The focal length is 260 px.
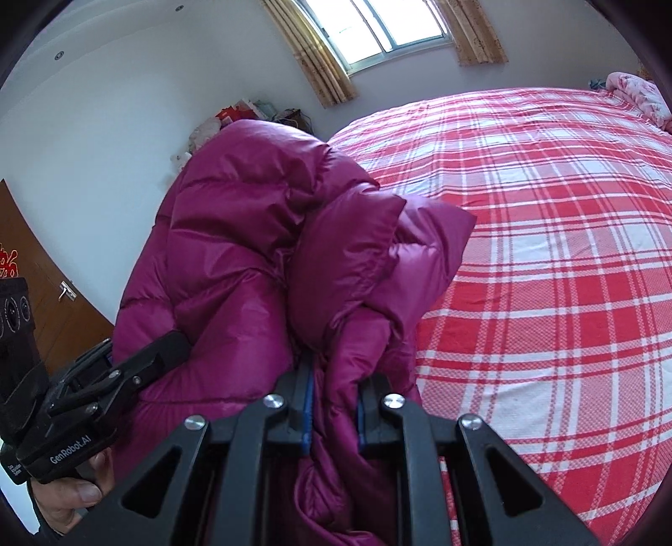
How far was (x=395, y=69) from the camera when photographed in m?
1.343

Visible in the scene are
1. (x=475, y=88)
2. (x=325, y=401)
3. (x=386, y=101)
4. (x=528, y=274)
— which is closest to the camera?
(x=325, y=401)

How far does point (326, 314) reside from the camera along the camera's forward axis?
0.354ft

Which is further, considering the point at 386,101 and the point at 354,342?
the point at 386,101

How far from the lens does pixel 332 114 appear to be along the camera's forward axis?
1873 mm

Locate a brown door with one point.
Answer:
(37, 269)

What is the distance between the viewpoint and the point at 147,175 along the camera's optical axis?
5.064ft

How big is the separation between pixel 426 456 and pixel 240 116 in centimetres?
250.4

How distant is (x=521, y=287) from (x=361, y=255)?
0.135 meters

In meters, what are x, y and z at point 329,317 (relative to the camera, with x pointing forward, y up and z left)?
(0.107, -0.013, 0.000)

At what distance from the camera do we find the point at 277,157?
11.7cm

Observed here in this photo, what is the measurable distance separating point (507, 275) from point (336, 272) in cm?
14.4

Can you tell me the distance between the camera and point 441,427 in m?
0.069

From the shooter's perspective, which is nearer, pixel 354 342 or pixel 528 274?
pixel 354 342

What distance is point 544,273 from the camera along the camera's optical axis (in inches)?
5.61

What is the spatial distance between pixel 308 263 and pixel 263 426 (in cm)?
7.0

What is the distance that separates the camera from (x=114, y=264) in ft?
4.756

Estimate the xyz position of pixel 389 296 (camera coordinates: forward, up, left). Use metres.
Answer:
(0.107, -0.004, -0.026)
